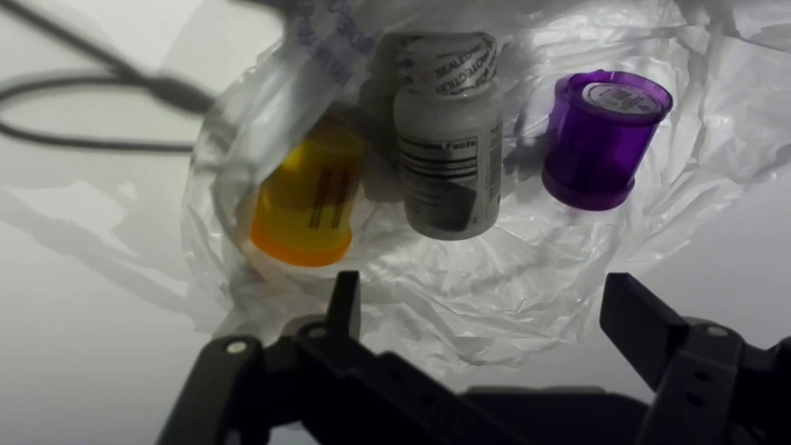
(1) hmm, the purple jar at (599, 145) or the white bottle, which one is actually larger
Solution: the white bottle
(2) Is the white bottle small enough across to fit a 60 millimeters opening? (Y/N)
Solution: Y
(3) Let's figure out how wide the purple jar at (599, 145) is. (Unit: mm)
Solution: 45 millimeters
(4) What's the as-the-crow-flies distance from the purple jar at (599, 145) to the yellow-orange jar at (309, 204) in mm?
Solution: 129 millimeters
